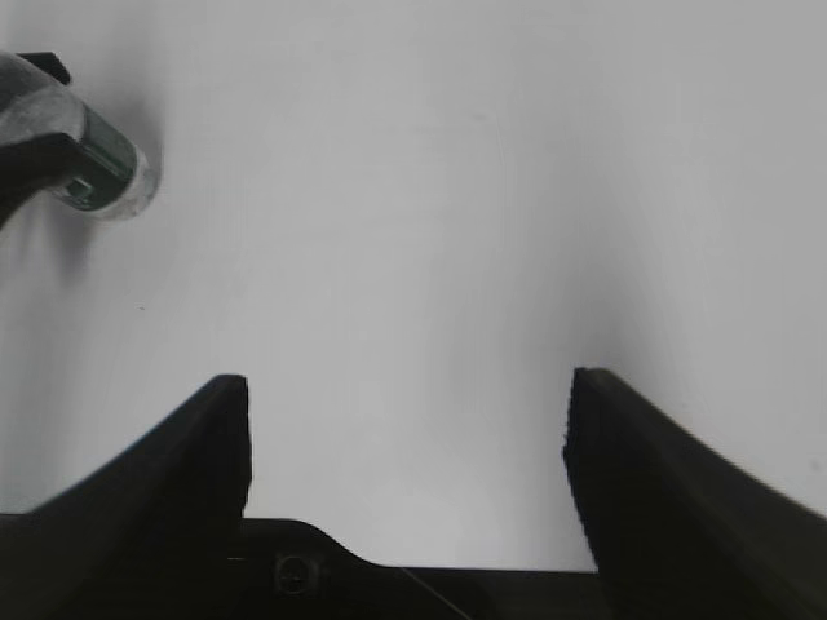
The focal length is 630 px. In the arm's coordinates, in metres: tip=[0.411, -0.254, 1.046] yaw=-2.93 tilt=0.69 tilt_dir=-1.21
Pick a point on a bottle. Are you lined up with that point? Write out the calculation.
Bottle: at (39, 106)
Where the gripper would land, going straight down: (457, 438)
Gap right in the picture ≈ -0.219 m
Gap up in the picture ≈ 0.177 m
Picture right, in the arm's axes = (cos(yaw), sin(yaw)) = (cos(-2.93), sin(-2.93)) = (-0.978, -0.210)
Picture up, in the arm's axes = (-sin(yaw), cos(yaw)) = (0.210, -0.978)
Move = gap right * picture right + gap up * picture up = -0.219 * (-0.978, -0.210) + 0.177 * (0.210, -0.978) = (0.251, -0.127) m
New position = tip + move = (0.411, -0.254) + (0.251, -0.127) = (0.662, -0.381) m
Distance to move = sqrt(0.251^2 + (-0.127)^2) = 0.281 m
Lined up (within 0.02 m)? 0.281 >= 0.02, so no
